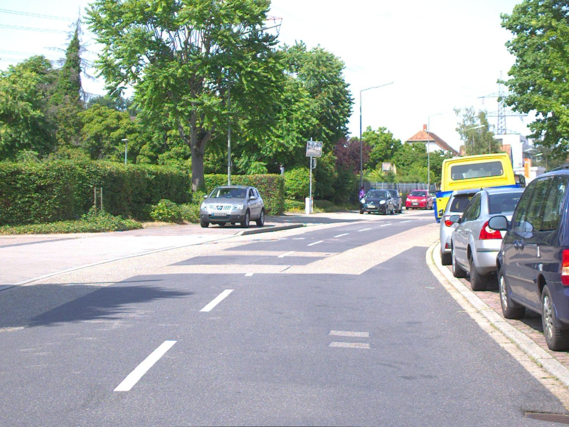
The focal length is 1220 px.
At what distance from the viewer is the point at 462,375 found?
993 centimetres

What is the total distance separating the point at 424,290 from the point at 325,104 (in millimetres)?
58524

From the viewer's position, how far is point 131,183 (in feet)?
154

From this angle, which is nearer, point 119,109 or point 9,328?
point 9,328

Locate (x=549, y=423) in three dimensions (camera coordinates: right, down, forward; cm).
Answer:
(173, 136, 799)

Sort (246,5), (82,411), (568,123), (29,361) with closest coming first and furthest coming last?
(82,411) < (29,361) < (568,123) < (246,5)

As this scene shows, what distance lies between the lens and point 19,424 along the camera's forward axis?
7615 millimetres

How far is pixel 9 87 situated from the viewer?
76.0 metres

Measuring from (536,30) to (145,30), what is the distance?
16.9 meters

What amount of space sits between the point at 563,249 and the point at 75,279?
1015 cm

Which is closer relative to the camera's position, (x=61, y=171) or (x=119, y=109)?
(x=61, y=171)

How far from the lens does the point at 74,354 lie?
418 inches

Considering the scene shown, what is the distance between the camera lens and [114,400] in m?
8.46

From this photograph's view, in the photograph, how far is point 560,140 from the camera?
170 feet

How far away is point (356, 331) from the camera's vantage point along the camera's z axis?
1264cm

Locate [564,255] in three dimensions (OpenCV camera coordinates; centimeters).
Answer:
(249, 37, 1090)

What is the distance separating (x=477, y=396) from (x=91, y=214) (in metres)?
33.3

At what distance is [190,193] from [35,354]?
146 feet

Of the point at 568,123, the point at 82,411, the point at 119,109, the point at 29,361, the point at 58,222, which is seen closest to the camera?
the point at 82,411

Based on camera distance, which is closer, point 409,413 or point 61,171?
point 409,413

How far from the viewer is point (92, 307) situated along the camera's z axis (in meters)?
14.7

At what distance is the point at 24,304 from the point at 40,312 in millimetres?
1070

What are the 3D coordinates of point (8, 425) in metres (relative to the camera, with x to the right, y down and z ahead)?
(-1.71, 1.31, 7.56)
